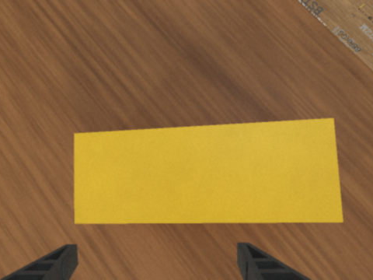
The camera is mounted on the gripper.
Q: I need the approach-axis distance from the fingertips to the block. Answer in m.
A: 0.065 meters.
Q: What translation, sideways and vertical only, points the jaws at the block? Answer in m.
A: Move 0.029 meters to the right and 0.018 meters up.
